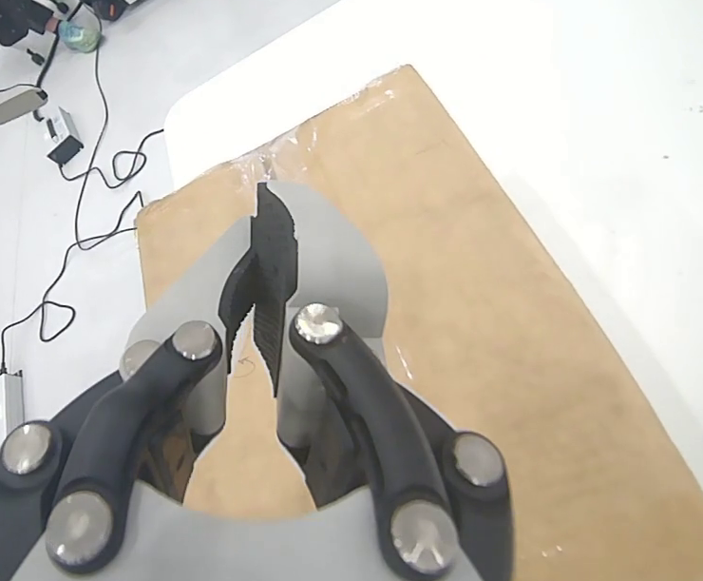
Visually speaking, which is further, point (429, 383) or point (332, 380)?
point (429, 383)

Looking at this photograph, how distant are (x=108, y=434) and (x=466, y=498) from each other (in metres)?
0.054

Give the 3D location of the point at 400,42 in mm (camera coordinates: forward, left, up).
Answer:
(519, -59, 291)

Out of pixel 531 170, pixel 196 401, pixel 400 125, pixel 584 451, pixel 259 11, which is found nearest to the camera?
pixel 196 401

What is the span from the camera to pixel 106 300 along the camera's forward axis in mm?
1278

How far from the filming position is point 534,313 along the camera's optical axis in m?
0.236

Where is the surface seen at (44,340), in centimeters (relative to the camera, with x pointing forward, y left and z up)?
(129.7, 95.0, -17.0)

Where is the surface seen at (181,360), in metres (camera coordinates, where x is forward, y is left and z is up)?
(0.081, 0.031, -0.013)

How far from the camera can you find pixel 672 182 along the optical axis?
39.5cm

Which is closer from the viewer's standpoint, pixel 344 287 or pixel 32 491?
pixel 32 491

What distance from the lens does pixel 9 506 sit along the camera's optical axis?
6.1 centimetres

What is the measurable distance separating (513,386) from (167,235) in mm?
242

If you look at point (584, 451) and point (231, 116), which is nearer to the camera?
point (584, 451)

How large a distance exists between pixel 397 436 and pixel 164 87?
70.03 inches

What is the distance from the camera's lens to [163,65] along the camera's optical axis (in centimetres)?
155.8

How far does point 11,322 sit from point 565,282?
1661 millimetres

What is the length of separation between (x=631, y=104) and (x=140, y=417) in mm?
486

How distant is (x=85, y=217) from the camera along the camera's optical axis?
4.633ft

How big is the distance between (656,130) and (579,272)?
144 mm

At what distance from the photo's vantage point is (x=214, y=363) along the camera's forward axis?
0.084m

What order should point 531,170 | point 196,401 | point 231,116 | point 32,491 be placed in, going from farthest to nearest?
point 231,116 > point 531,170 > point 196,401 > point 32,491

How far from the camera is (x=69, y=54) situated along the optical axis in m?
1.781

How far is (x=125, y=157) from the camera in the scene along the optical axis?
57.20 inches
